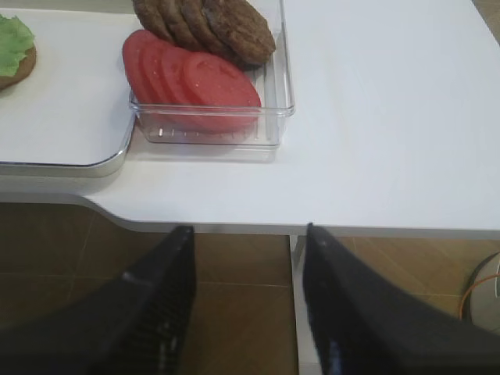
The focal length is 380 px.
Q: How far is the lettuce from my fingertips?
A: 39.1 cm
